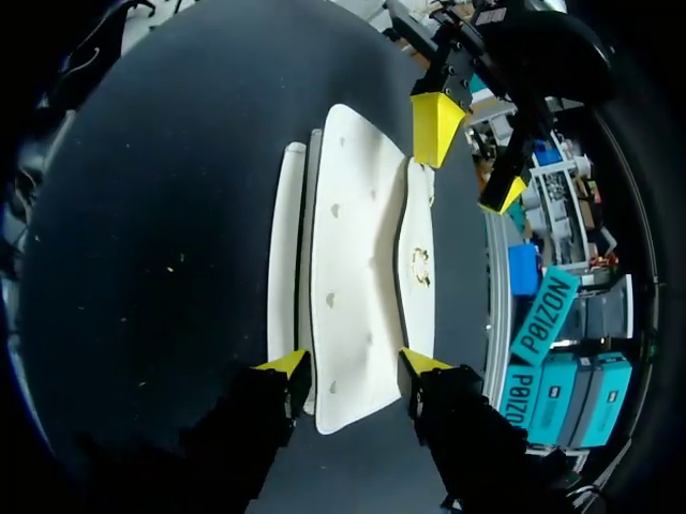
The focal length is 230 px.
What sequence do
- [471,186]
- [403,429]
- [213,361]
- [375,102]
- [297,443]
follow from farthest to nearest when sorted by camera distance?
[471,186] > [375,102] > [403,429] > [297,443] > [213,361]

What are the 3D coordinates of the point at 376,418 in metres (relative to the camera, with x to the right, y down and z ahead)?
(0.022, 0.154, 0.193)

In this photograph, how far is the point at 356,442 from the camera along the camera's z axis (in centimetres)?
17.3

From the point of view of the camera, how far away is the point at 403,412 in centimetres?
22.1

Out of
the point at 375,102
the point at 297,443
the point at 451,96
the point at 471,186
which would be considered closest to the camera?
the point at 451,96

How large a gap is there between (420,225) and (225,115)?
18.0cm

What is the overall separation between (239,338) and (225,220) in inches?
3.02

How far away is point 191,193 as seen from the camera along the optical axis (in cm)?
11.1

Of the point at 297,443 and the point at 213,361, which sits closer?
the point at 213,361

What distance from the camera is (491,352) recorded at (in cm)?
70.3

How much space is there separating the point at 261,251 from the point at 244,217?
0.083ft

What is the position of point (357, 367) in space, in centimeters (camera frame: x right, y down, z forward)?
(0.1, 5.8, 12.1)

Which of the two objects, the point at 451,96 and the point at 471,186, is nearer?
the point at 451,96

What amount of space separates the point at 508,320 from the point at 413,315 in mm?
759

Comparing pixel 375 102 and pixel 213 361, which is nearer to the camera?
pixel 213 361

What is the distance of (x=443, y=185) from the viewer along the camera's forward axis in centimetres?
34.5

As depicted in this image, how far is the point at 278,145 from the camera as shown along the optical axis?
0.156 meters

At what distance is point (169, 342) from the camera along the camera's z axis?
0.095 meters

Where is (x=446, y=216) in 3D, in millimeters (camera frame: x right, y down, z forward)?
(145, -79, 335)

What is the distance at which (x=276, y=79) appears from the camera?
0.506 feet

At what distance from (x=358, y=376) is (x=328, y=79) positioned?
29.5 cm

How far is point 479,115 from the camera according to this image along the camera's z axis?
2440 mm

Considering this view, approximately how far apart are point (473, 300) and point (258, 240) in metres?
0.381
